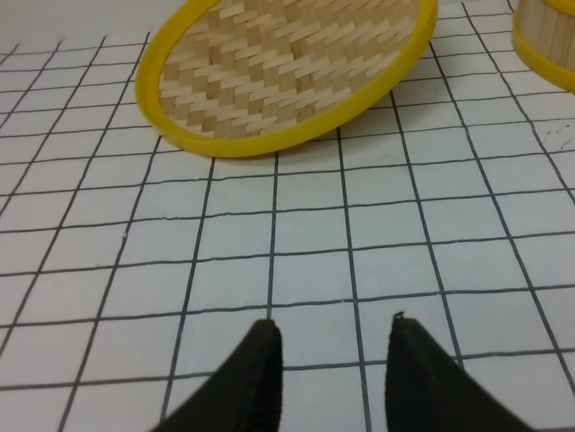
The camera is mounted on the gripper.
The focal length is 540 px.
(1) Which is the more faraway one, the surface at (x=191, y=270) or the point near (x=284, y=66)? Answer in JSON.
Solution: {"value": "point near (x=284, y=66)"}
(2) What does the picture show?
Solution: A woven, tan object with a yellow rim lies on a white surface with a black grid, with part of another tan and yellow object at the upper right and dark gripper fingers at the bottom.
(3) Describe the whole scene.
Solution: A white surface marked with black grid lines fills most of the view. Near the top is a woven tan object with a yellow rim, and another tan and yellow object is cut off at the upper right. Two dark, blurry gripper fingers reach in from the bottom edge.
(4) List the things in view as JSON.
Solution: ["woven tan object with yellow rim", "partly visible tan and yellow object", "white surface with black grid lines", "dark gripper fingers"]
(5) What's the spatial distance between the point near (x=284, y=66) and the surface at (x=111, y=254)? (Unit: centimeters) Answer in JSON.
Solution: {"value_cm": 23}
